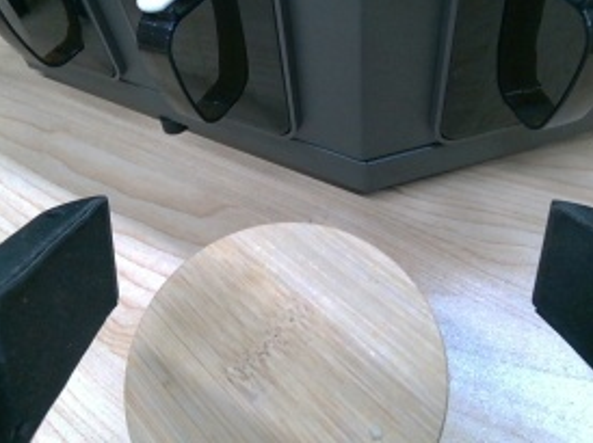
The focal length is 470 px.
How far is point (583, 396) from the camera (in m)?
0.162
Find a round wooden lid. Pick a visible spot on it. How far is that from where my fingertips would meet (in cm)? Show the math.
Where the fingertips would meet: pixel (319, 210), depth ≈ 11.2 cm
Round wooden lid: pixel (288, 351), depth ≈ 9.9 cm
Forward = object depth - fingertip depth = 9.9 - 11.2 = -1.3 cm
Right of the fingertips ≈ -0.8 cm
Down from the fingertips ≈ 2.9 cm
Total distance = √(forward² + right² + down²) = √((-1.3)² + (-0.8)² + 2.9²) = 3.3 cm
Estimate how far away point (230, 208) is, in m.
0.233
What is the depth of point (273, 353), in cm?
9.9
